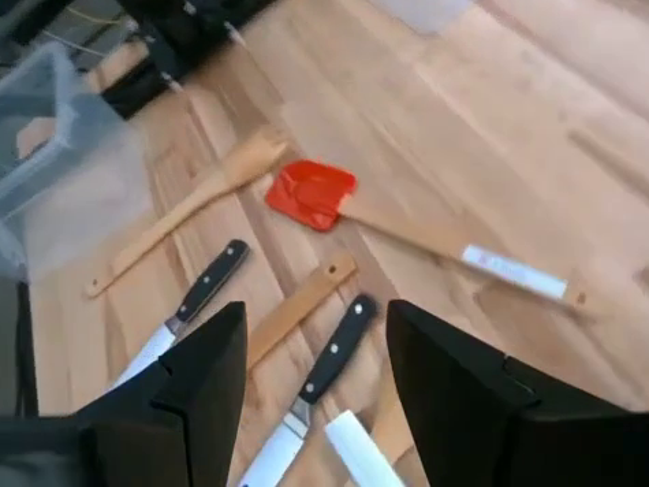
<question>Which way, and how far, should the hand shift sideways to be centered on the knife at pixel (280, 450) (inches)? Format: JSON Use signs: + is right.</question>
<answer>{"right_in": -0.4}</answer>
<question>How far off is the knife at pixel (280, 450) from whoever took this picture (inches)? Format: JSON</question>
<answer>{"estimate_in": 13.7}</answer>
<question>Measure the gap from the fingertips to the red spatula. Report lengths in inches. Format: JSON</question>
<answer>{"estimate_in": 13.2}</answer>
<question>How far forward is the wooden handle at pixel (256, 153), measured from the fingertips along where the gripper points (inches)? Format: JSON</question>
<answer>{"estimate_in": 15.6}</answer>
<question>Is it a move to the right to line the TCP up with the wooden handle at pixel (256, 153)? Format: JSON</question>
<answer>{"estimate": false}</answer>
